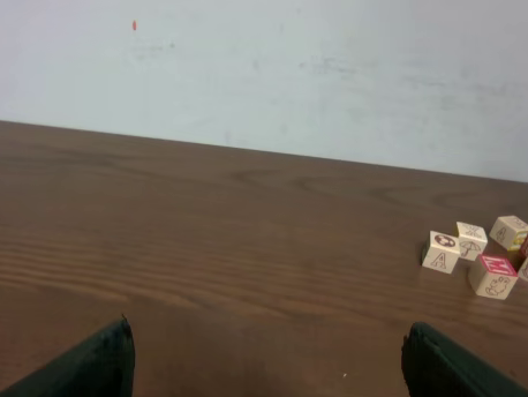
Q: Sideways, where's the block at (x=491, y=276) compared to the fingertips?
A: right: 21.3 centimeters
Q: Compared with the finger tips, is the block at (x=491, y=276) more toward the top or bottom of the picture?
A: top
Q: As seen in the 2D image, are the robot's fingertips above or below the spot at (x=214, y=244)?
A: below
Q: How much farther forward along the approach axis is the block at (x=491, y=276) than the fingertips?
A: approximately 22.2 centimeters
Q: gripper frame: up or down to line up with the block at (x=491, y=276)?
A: down
